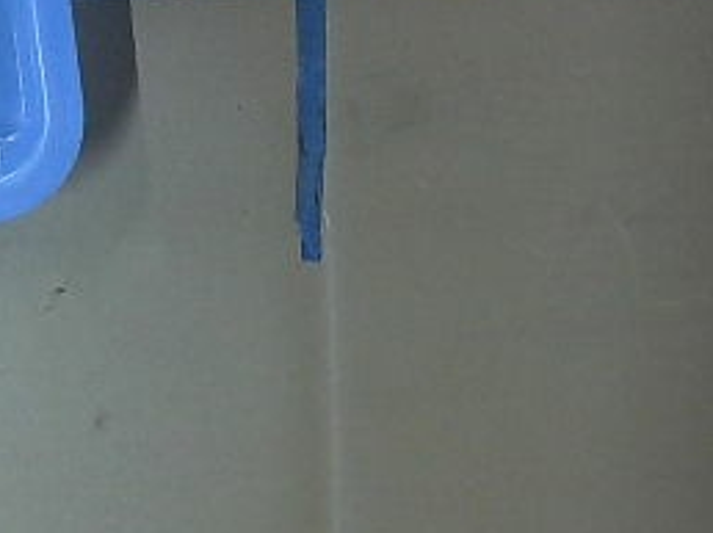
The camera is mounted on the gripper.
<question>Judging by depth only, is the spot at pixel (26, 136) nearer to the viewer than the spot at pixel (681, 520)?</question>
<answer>yes</answer>
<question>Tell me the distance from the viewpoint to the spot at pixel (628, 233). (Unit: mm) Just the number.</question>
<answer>465</answer>
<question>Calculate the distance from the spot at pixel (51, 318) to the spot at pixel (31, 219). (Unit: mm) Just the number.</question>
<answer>37</answer>
